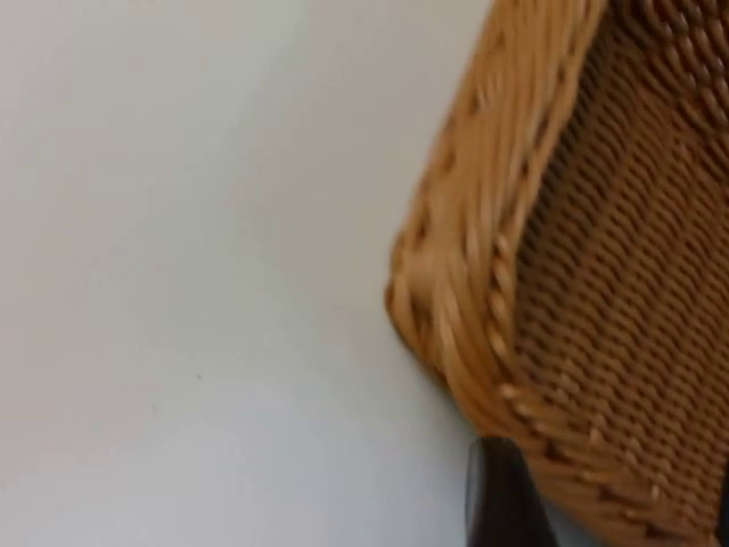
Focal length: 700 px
Query: please estimate depth for the surface at (67, 312)
Report lengths in m.
Result: Estimated at 0.177 meters.
Query: Tell me how much more distant the surface at (408, 120) is than the surface at (85, 143). Report lengths in m.
Result: About 0.060 meters further away.
Query: distance camera the surface at (237, 283)
Report lengths in m.
Result: It's about 0.204 meters away.
Query: Depth reading at the surface at (144, 426)? Report lengths in m.
Result: Its depth is about 0.187 meters.
Query: Estimate depth: the surface at (284, 161). Report lengths in m.
Result: It's roughly 0.213 meters from the lens.
Query: please estimate depth for the surface at (92, 500)
Report lengths in m.
Result: Estimated at 0.179 meters.
Query: Estimate the true distance between the surface at (92, 500) and the surface at (67, 312). Report lengths in m.
Result: Close to 0.048 meters.
